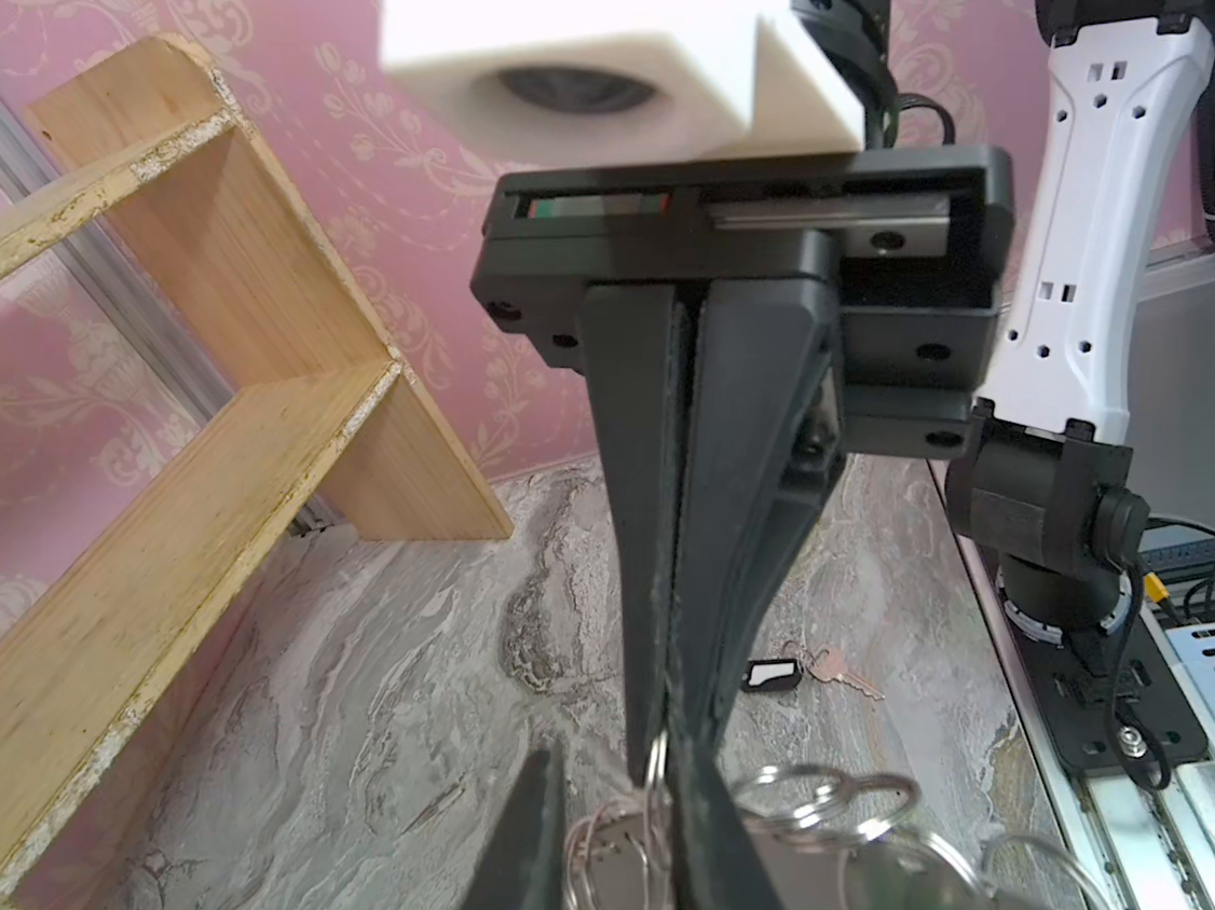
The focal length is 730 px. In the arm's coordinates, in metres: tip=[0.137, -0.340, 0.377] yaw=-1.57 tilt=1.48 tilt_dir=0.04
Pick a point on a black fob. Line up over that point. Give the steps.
Black fob: at (773, 676)
Where the gripper would land: below the image
Gap right in the image ≈ -0.024 m
Gap up in the image ≈ 0.260 m
Image right, in the arm's axes = (cos(yaw), sin(yaw)) = (cos(-1.57), sin(-1.57)) = (0.001, -1.000)
Image up, in the arm's axes = (-sin(yaw), cos(yaw)) = (1.000, 0.001)
Move = gap right × image right + gap up × image up = -0.024 × (0.001, -1.000) + 0.260 × (1.000, 0.001) = (0.260, 0.024) m
New position = tip + move = (0.137, -0.340) + (0.260, 0.024) = (0.397, -0.316) m
Distance to move = √(0.260² + 0.024²) = 0.261 m
Lined up to begin with (within 0.02 m)? 0.261 ≥ 0.02, so no
